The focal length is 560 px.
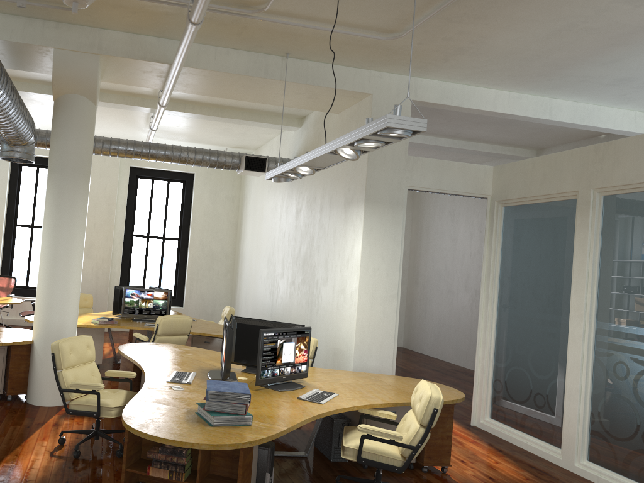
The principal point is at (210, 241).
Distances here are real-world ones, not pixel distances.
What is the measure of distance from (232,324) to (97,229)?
761cm

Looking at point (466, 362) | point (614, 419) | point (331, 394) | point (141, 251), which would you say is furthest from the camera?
point (141, 251)

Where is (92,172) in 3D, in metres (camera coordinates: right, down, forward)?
(-2.75, -1.60, 12.96)

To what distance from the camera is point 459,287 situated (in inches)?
492

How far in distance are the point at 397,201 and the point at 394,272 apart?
906 mm

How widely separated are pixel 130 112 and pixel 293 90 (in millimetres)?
3967

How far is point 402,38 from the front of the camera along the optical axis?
603 centimetres

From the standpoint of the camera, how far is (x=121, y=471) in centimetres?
479

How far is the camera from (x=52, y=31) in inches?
250

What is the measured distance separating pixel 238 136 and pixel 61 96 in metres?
5.36

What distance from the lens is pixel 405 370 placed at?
11113 millimetres

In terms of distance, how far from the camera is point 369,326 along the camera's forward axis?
7010mm

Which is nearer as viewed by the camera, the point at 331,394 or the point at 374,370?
the point at 331,394

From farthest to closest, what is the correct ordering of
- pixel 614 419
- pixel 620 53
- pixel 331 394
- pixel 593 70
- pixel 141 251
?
pixel 141 251 > pixel 593 70 > pixel 620 53 > pixel 614 419 > pixel 331 394

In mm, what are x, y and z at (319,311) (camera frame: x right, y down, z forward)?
(1591, 1028, 8174)

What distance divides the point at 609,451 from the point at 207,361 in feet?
13.4

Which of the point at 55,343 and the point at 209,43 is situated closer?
the point at 55,343

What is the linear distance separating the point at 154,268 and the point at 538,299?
52.5 ft

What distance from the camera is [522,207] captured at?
6.88 m

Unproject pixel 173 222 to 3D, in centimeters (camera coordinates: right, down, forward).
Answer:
(-143, -75, 2167)

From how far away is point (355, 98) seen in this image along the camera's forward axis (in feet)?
24.0

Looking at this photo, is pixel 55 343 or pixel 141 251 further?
pixel 141 251

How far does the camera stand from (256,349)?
583cm
